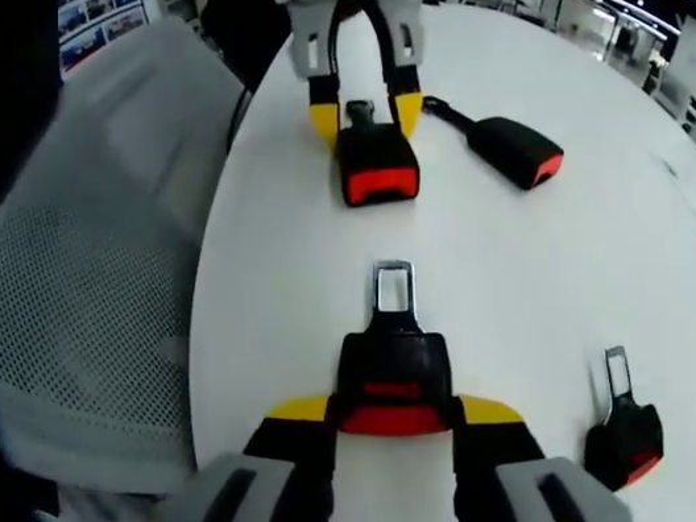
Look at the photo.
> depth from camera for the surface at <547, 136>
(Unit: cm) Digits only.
21.2
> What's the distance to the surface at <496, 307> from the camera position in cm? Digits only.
13.4
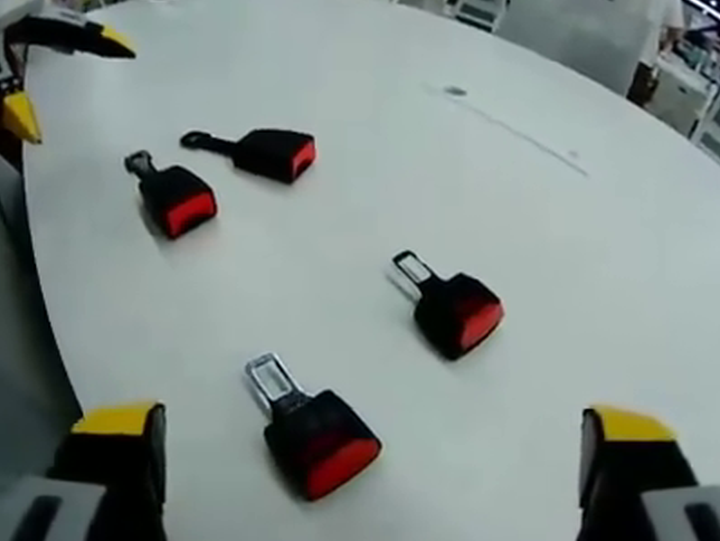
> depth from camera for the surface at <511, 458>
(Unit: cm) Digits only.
19.9
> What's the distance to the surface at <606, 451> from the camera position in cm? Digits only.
7.9
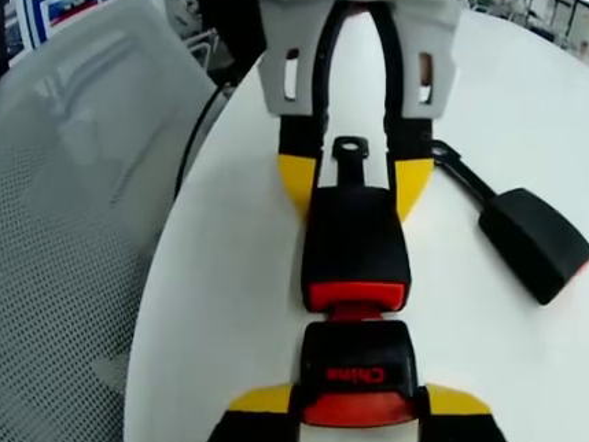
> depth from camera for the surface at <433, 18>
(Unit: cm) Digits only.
10.0
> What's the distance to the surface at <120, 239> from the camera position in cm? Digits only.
20.2
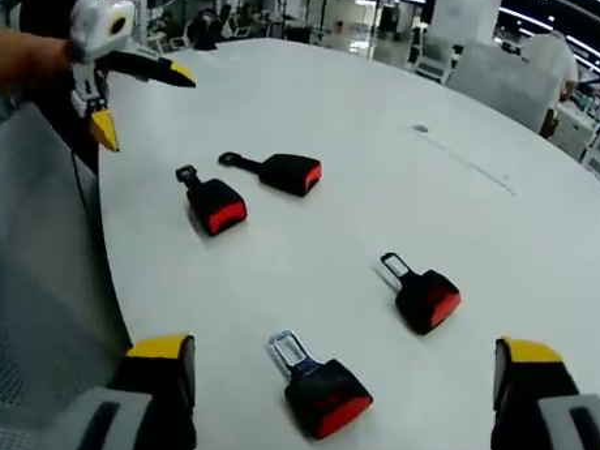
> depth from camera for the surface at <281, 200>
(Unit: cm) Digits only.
33.5
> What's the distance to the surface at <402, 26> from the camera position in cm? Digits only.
417.5
